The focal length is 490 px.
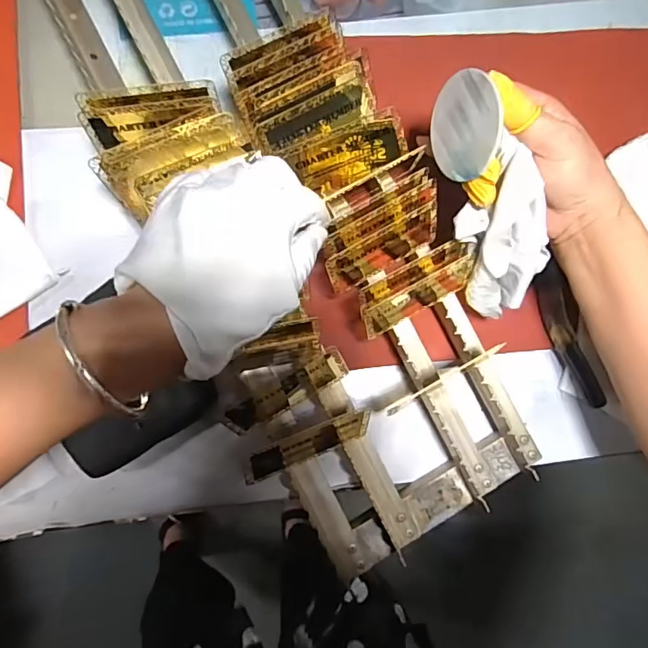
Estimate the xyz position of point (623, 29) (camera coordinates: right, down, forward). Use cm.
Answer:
(27.8, -27.3, 41.1)

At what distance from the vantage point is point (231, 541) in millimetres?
1229

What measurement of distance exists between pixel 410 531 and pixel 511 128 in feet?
0.951

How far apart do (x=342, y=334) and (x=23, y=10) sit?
0.368m

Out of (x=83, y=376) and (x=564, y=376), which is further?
(x=564, y=376)

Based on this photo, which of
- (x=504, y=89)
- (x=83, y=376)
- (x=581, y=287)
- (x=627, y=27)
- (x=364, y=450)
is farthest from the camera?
(x=627, y=27)

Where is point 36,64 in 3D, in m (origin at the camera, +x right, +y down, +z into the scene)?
(-0.231, -0.212, 0.404)

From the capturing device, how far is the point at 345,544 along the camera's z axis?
0.366 m

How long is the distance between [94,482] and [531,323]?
1.171ft

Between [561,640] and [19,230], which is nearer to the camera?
[19,230]

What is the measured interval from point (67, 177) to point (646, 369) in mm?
439

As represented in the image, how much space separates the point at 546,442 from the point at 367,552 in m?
0.170

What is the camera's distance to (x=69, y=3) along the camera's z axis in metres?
0.379

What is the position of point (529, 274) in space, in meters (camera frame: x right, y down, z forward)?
(0.137, -0.033, 0.310)

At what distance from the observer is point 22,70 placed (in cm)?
40.0

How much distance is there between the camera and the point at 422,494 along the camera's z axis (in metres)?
0.372

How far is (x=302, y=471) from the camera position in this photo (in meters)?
0.370

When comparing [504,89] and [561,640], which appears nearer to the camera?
[504,89]

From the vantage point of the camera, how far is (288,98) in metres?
0.325

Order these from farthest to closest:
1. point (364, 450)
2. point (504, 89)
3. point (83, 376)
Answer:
1. point (364, 450)
2. point (504, 89)
3. point (83, 376)

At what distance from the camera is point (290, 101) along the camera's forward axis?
326mm

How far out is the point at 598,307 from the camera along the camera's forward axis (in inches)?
11.50

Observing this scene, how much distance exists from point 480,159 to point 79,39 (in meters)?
0.323
